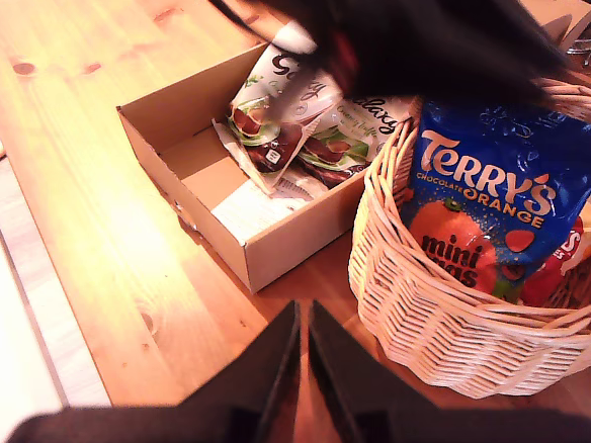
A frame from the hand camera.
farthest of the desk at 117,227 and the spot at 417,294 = The desk at 117,227
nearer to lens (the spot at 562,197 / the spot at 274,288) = The spot at 562,197
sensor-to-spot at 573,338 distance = 8.7 inches
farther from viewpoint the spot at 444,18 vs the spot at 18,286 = The spot at 18,286
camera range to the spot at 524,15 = 7.7 inches
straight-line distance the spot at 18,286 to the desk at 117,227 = 3.5 inches
